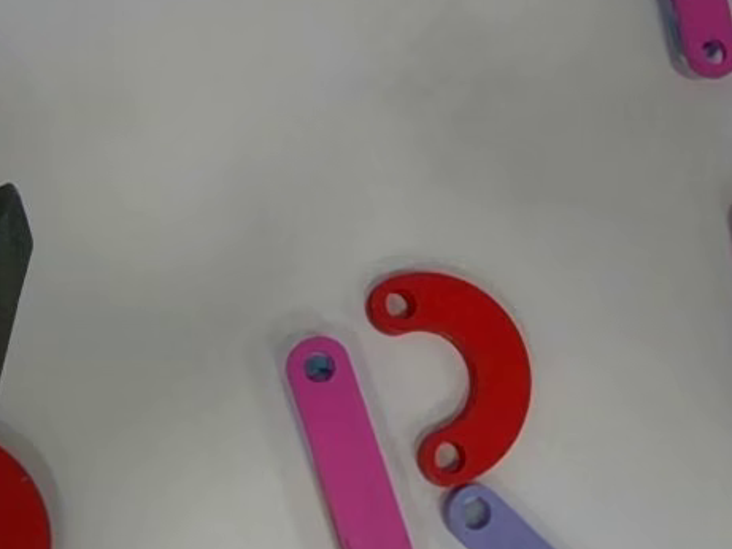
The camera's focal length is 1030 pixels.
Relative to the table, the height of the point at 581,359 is zero millimetres.
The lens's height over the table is three hundred twenty-one millimetres.
